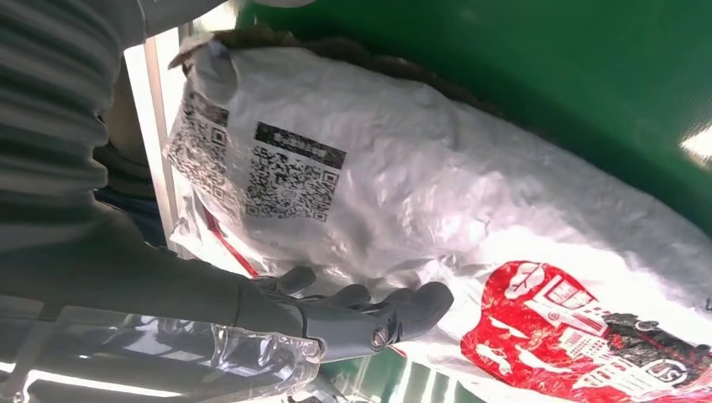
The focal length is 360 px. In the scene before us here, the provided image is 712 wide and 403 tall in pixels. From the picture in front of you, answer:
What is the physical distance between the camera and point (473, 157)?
115mm
